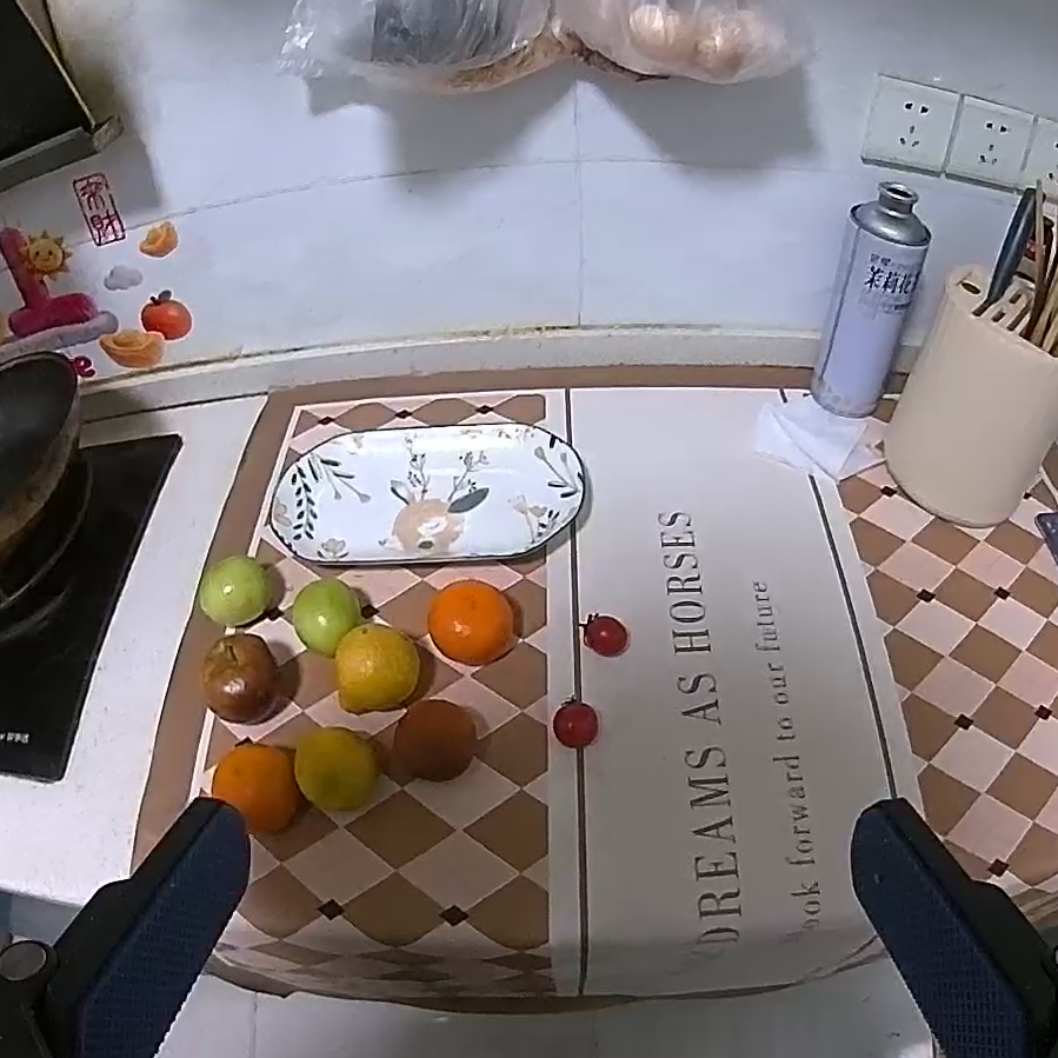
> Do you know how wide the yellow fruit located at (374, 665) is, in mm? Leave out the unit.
62
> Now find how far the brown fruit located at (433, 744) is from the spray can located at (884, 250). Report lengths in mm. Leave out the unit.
552
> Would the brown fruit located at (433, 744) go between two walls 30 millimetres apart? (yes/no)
No
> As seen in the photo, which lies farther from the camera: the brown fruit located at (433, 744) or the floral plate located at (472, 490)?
floral plate
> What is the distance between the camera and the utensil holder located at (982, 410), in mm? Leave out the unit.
515
